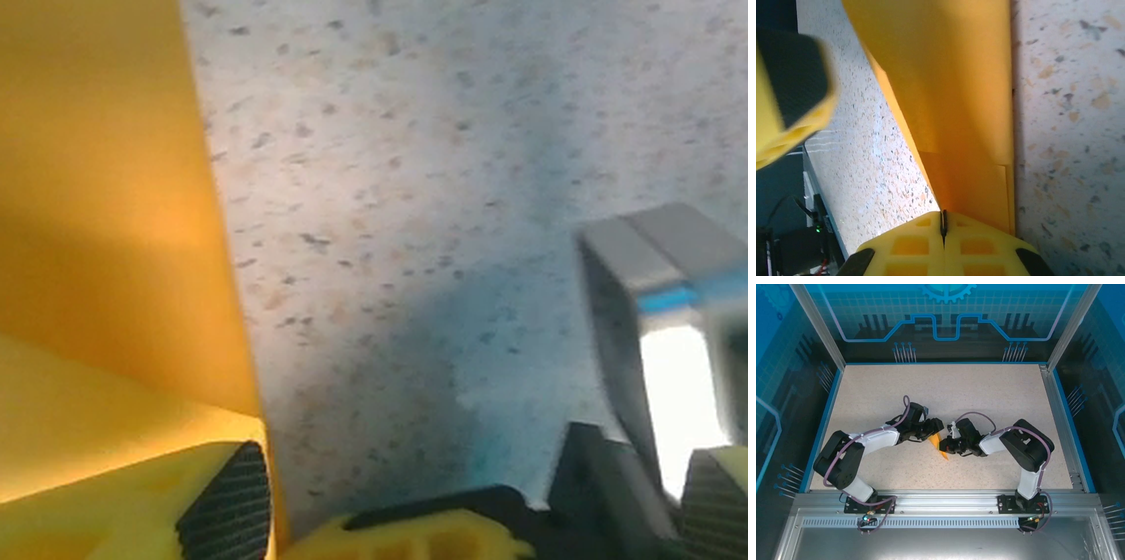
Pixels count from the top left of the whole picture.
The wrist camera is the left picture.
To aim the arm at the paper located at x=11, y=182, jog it 6.7 cm to the left and 2.5 cm up.
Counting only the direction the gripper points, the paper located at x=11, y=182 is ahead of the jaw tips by 3.1 cm.
